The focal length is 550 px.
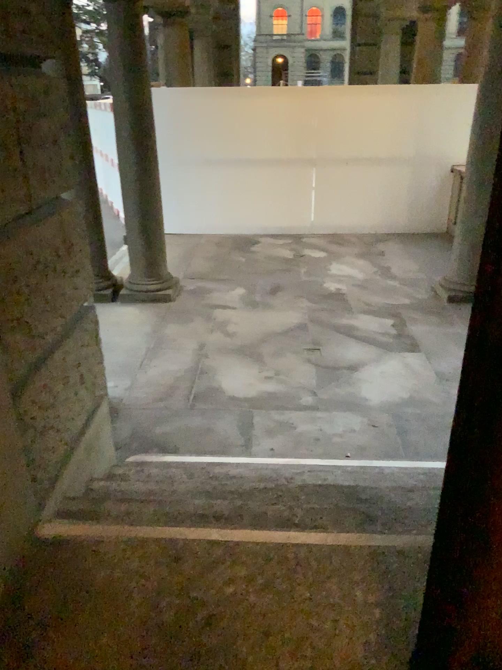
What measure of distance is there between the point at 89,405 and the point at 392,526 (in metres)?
1.45

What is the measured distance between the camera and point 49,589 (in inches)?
67.3

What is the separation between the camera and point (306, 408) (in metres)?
4.11

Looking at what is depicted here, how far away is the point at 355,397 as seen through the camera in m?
4.22

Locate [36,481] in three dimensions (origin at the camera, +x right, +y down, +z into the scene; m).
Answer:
(-0.78, 0.56, 2.03)

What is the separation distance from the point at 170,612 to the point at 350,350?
3529 mm

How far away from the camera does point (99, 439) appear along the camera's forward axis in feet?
9.44

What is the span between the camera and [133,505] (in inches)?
89.8

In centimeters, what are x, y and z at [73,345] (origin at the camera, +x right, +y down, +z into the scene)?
(-78, 8, 246)

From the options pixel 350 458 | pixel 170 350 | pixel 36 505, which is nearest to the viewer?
pixel 36 505

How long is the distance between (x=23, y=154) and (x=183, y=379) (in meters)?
2.79

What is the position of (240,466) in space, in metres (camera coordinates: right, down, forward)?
(-0.05, 0.79, 3.16)

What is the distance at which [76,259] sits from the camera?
8.04ft

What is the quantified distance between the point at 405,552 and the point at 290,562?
15.1 inches

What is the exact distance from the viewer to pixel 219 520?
2123mm

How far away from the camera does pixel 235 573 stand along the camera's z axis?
177 centimetres

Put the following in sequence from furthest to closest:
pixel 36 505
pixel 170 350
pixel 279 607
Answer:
pixel 170 350
pixel 36 505
pixel 279 607

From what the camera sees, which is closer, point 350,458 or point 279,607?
point 279,607

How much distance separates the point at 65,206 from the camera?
2338 millimetres

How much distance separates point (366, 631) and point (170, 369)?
329cm

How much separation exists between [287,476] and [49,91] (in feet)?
6.86
